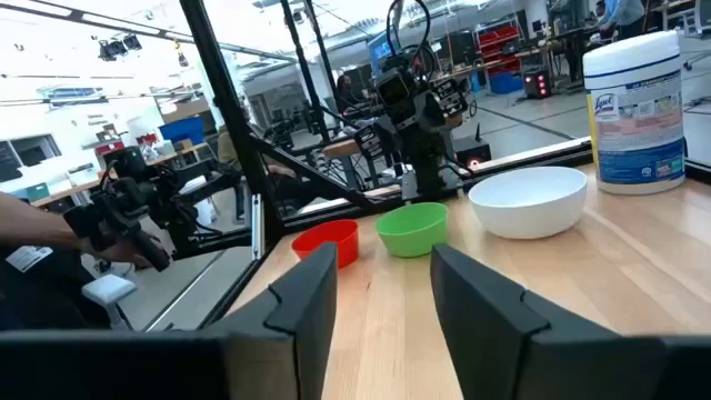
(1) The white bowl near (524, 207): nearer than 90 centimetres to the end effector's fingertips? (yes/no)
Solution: Yes
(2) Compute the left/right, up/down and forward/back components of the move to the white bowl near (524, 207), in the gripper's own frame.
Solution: 20.9 centimetres to the right, 11.6 centimetres down and 33.5 centimetres forward
